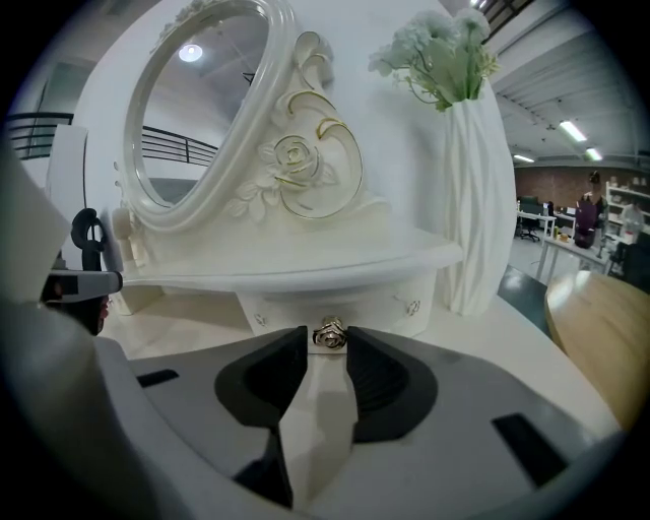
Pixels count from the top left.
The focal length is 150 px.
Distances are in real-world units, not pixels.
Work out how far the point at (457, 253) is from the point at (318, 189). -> About 166mm, straight-line.
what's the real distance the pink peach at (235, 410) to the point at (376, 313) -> I don't see any pink peach in this image.
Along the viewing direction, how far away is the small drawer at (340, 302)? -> About 117mm.
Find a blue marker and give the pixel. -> I can't spot any blue marker.
